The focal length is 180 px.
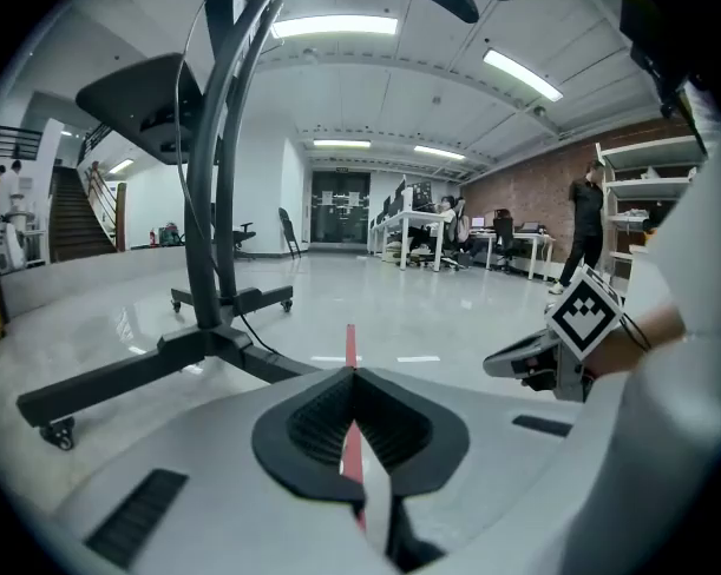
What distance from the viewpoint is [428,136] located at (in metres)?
3.11

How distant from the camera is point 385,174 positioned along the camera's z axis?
5.11 metres

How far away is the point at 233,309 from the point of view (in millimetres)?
450

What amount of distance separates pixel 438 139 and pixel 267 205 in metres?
4.00

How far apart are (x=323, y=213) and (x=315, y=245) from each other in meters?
1.05

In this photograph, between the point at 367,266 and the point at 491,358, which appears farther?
the point at 367,266

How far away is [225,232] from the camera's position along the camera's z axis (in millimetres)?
417

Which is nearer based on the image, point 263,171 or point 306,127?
point 263,171

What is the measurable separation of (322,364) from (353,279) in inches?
43.65

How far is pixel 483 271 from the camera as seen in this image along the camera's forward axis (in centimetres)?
289.7

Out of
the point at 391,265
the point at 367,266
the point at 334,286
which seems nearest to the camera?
the point at 334,286

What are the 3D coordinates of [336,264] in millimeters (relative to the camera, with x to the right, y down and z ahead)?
(-331, -324, 2457)

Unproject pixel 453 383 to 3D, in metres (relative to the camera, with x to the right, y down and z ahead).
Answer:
(0.227, 0.234, 0.377)

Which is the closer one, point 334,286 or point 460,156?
point 334,286

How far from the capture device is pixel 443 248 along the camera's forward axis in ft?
8.75

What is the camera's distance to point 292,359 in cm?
27.1

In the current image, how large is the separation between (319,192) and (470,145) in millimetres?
4409

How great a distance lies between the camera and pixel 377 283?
1417 millimetres

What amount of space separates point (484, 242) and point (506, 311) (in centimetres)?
389.5

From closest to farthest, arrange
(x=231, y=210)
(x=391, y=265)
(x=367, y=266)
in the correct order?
1. (x=231, y=210)
2. (x=367, y=266)
3. (x=391, y=265)

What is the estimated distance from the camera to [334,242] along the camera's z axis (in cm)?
553.5

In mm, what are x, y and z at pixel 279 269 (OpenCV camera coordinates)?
(-912, -204, 1872)

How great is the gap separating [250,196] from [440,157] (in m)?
4.78
